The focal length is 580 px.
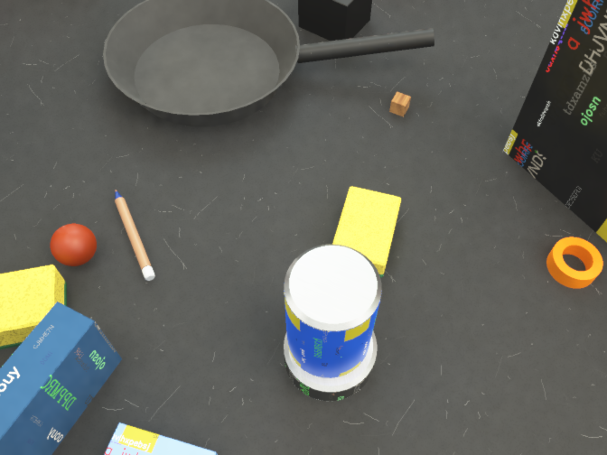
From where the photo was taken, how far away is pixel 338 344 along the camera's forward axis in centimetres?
44.2

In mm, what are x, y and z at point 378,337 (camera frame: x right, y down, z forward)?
(74, 107, 568)

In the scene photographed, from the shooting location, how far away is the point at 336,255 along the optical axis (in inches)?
17.75

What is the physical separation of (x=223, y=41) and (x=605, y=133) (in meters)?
0.50

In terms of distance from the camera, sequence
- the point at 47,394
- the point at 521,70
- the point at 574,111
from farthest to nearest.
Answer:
the point at 521,70, the point at 574,111, the point at 47,394

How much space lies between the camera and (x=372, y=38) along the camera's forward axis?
71.9 centimetres

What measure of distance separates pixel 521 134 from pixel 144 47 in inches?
19.54

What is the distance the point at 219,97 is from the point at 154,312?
0.969 ft

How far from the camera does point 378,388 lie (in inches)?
21.27

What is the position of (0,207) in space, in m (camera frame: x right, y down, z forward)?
(-0.328, -0.022, 0.654)

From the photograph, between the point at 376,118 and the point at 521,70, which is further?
the point at 521,70

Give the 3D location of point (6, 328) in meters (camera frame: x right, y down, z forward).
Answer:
(-0.264, 0.090, 0.536)

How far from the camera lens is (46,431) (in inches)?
19.19

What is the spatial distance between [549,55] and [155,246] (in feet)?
1.47

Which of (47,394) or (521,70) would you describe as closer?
(47,394)

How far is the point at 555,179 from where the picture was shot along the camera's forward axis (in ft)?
2.12

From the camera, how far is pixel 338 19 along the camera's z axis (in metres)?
0.77

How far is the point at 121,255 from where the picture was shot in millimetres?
620

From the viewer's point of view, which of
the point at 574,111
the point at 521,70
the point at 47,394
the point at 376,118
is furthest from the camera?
the point at 521,70

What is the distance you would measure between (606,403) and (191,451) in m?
0.38

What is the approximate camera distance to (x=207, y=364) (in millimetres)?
555

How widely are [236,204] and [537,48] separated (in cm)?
48.6
